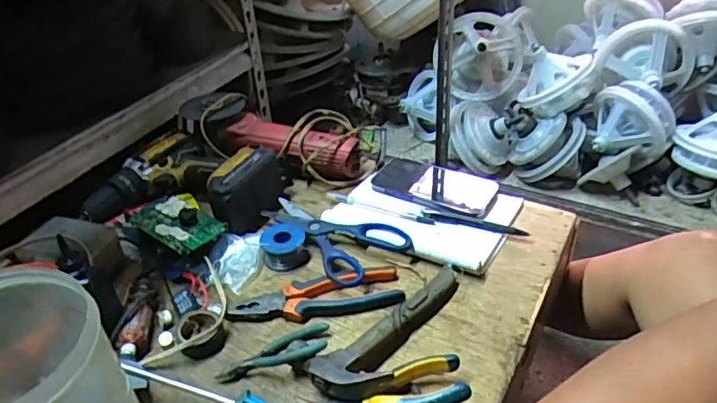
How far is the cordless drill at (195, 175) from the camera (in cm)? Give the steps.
Opposite edges: (95, 191), (278, 208)
Real span across the line of sight ≈ 24.9 cm
Apparent span = √((278 - 95)² + (208 - 191)²) = 184 px
Focal length ≈ 540 px
Depth = focal length × real span / apparent span = 540 × 24.9 / 184 = 73.1 cm
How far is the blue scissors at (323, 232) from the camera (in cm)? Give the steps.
Opposite edges: (266, 216), (405, 232)
Real span across the line of sight ≈ 17.5 cm
Apparent span = √((405 - 266)² + (232 - 216)²) = 140 px
Depth = focal length × real span / apparent span = 540 × 17.5 / 140 = 67.5 cm
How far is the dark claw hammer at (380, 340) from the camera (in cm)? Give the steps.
Opposite edges: (312, 383), (458, 283)
Real span across the line of sight ≈ 18.0 cm
Apparent span = √((458 - 312)² + (383 - 283)²) = 177 px
Depth = focal length × real span / apparent span = 540 × 18.0 / 177 = 54.9 cm
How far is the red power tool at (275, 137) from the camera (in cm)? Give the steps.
Opposite edges: (223, 133), (360, 165)
Real span across the line of sight ≈ 20.7 cm
Apparent span = √((360 - 223)² + (165 - 133)²) = 141 px
Depth = focal length × real span / apparent span = 540 × 20.7 / 141 = 79.3 cm
